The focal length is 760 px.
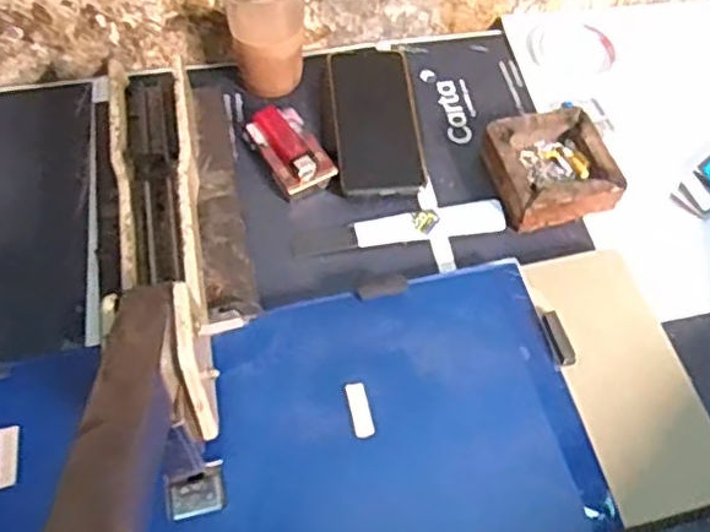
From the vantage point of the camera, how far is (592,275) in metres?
0.609

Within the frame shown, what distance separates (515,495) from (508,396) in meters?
0.066

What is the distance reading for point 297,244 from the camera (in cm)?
64.9

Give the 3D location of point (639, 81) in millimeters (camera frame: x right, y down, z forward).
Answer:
(295, -191, 748)

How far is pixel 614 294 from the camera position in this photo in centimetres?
59.8

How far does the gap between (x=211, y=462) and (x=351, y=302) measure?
5.89 inches

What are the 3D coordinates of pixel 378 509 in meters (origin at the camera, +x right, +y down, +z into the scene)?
(0.017, 0.157, 0.523)

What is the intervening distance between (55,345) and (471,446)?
1.094ft

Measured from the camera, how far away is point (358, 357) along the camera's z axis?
1.857 feet

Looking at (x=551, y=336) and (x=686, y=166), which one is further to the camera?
(x=686, y=166)

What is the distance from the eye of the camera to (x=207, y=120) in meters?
0.694

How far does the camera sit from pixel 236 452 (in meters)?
0.539

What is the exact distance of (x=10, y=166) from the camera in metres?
0.692

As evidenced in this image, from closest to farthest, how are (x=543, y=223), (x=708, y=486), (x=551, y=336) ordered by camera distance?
(x=708, y=486) → (x=551, y=336) → (x=543, y=223)

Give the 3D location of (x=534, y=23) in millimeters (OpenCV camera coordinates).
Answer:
(196, -264, 787)

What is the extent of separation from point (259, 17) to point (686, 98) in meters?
0.433

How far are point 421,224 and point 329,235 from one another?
8.0 centimetres

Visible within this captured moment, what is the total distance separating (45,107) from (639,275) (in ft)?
1.861

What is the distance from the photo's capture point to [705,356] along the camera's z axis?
59.8 cm

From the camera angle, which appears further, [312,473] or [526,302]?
[526,302]

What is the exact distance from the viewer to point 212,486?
53.0 centimetres

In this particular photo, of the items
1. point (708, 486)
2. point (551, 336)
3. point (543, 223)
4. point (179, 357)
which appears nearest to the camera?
point (179, 357)

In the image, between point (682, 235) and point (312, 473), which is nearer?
point (312, 473)
